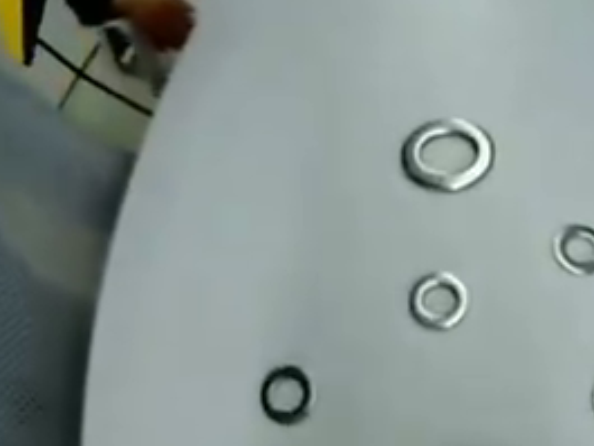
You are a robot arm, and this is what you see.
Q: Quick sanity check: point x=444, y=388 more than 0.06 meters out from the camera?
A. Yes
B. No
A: A
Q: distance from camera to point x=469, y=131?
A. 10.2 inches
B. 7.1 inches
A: B
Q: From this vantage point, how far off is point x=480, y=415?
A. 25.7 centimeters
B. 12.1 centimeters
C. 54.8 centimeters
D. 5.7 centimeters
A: B
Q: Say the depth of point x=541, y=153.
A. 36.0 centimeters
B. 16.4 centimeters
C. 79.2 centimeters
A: B
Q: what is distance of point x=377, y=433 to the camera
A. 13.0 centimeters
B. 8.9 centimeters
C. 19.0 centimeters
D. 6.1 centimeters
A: A
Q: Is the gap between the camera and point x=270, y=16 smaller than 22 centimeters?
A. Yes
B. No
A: B
